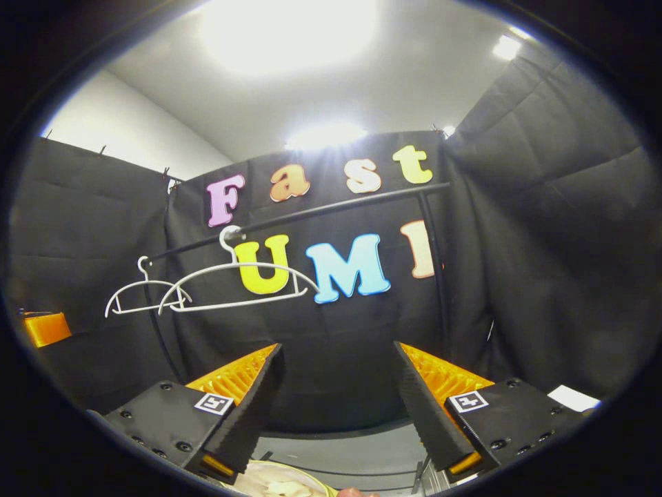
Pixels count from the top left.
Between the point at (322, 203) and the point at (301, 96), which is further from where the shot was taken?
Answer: The point at (301, 96).
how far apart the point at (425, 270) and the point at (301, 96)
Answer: 2312 mm.
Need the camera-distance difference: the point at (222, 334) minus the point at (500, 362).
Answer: 290 mm.
